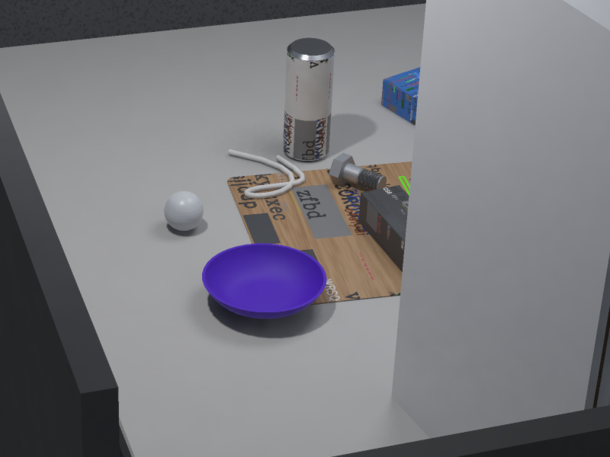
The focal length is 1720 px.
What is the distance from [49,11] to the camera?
7.072 feet

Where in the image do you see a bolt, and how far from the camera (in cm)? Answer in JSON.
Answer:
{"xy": [354, 174], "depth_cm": 188.5}

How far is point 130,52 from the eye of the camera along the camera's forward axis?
216.4 cm

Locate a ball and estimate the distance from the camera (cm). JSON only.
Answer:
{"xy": [184, 210], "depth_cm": 178.7}

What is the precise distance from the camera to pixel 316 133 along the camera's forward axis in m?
1.926

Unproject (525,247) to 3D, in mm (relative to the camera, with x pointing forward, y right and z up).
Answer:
(1327, 170, -14)

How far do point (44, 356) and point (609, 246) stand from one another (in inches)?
17.40

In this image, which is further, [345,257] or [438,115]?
[345,257]

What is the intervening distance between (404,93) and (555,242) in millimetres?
761

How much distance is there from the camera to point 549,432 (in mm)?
1024

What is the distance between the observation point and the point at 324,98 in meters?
1.908

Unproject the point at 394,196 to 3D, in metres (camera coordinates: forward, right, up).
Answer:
(1.816, 0.095, 0.034)

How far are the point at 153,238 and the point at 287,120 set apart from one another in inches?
9.14

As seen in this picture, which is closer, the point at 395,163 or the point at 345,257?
the point at 345,257

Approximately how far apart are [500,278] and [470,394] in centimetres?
13.3

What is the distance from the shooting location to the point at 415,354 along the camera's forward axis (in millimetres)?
1525

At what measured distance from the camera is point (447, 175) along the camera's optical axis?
4.612ft

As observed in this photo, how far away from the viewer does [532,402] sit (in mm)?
1370
